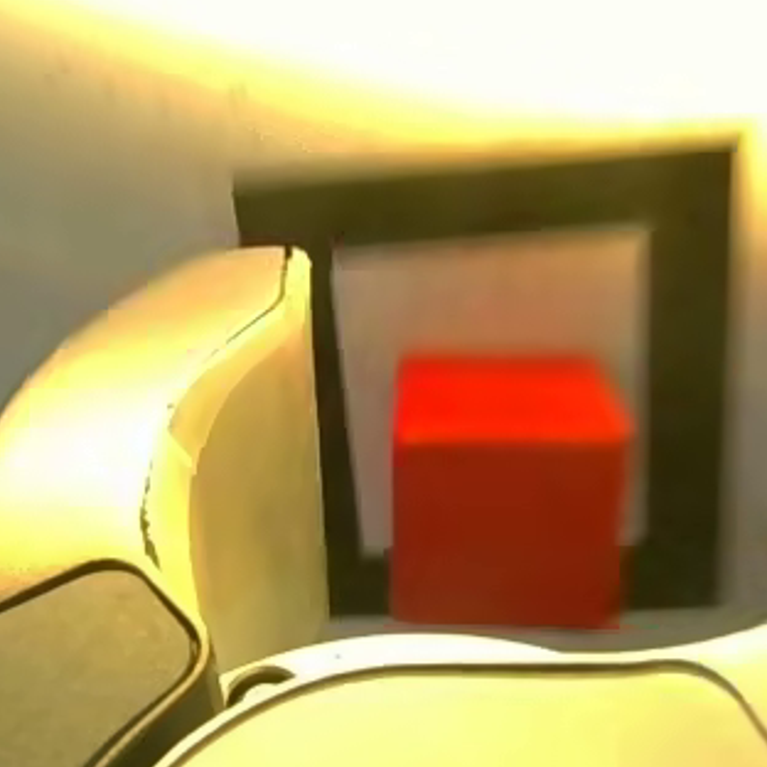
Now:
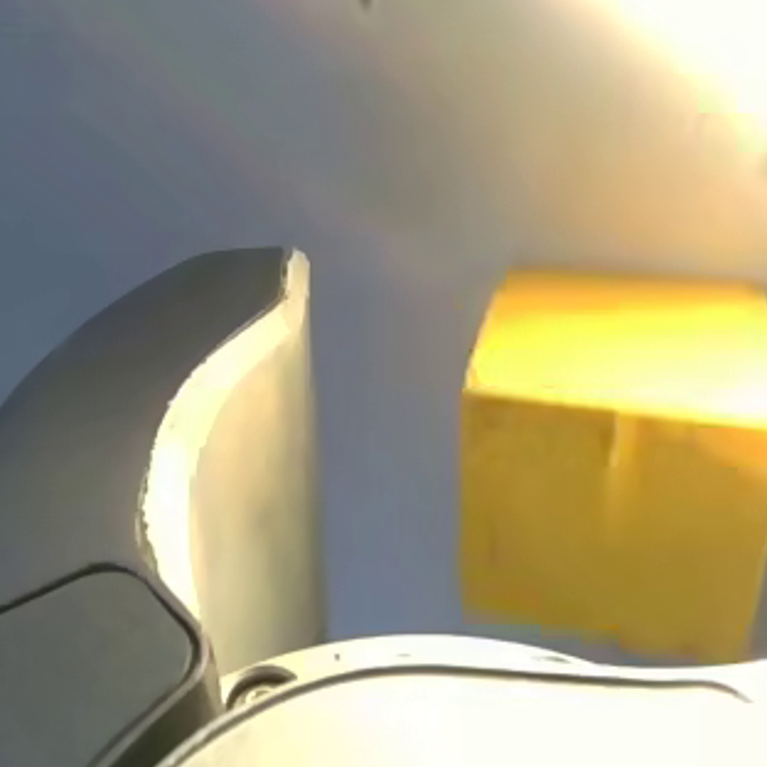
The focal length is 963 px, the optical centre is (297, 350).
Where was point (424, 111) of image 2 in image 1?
out of view
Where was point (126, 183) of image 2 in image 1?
out of view
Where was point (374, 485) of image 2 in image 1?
out of view
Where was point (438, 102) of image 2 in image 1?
out of view
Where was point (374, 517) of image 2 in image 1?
out of view
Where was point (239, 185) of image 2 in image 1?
out of view
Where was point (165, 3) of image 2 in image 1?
out of view
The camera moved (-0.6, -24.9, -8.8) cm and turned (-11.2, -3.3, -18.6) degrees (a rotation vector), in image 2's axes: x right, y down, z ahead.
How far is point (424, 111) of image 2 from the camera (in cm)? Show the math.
In image 1: out of view, so can't triangulate
Depth ≈ 14.8 cm
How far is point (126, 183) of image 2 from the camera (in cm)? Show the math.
In image 1: out of view, so can't triangulate
Depth ≈ 17.2 cm
